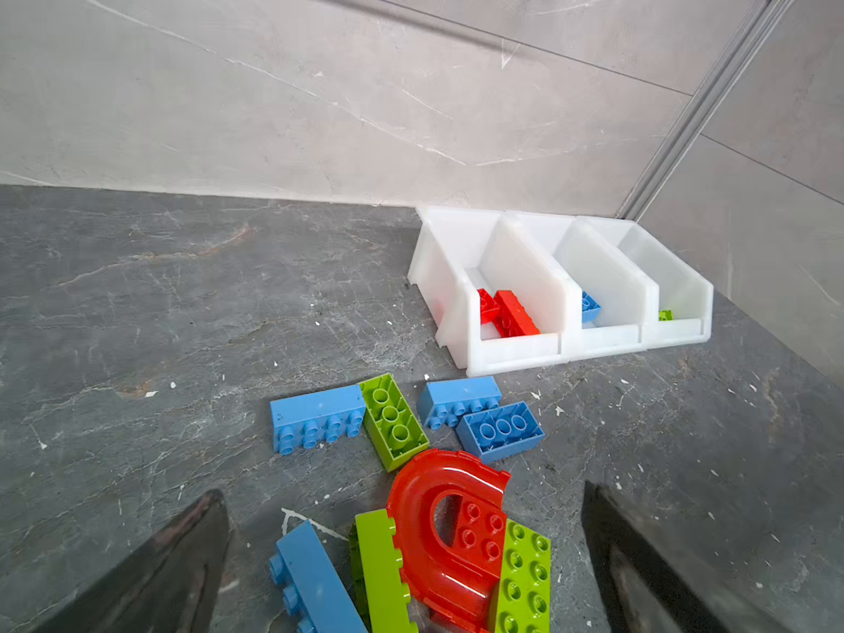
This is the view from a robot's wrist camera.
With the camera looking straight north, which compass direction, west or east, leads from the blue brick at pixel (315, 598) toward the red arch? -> East
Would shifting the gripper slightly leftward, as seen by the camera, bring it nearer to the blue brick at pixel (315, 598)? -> Yes
